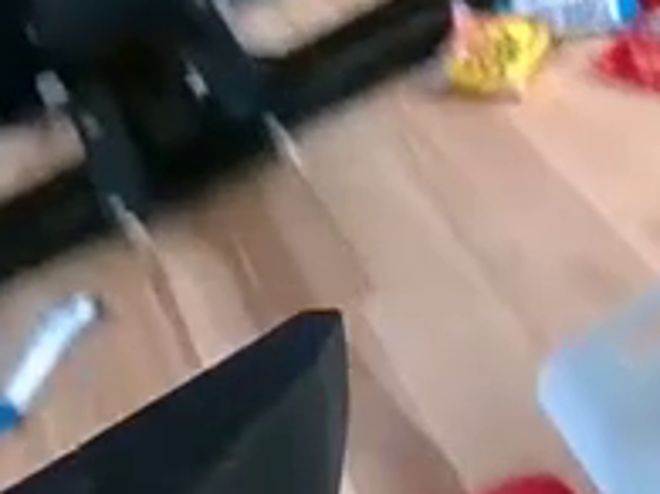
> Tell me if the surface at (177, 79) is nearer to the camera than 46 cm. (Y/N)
N
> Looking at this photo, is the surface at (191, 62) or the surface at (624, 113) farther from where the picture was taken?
The surface at (191, 62)
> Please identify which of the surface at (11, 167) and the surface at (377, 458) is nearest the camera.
The surface at (377, 458)
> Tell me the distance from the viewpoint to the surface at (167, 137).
Approximately 71.6 cm
